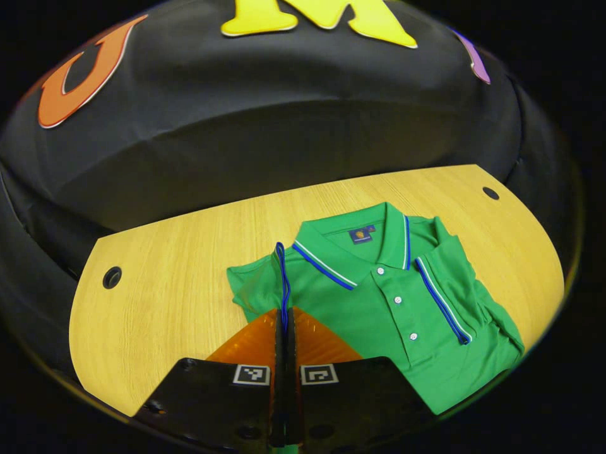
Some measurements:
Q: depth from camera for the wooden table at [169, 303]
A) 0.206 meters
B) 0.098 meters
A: A
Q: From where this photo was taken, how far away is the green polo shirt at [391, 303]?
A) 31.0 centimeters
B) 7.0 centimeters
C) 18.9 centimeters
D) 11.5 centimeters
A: C
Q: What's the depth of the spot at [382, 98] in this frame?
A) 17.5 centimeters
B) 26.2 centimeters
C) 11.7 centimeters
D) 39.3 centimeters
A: B
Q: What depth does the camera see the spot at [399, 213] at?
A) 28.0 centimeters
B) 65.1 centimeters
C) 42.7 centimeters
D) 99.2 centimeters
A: A
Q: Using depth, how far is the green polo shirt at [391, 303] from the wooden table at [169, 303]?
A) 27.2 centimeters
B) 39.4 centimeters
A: A
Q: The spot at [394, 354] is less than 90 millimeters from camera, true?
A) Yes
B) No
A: B
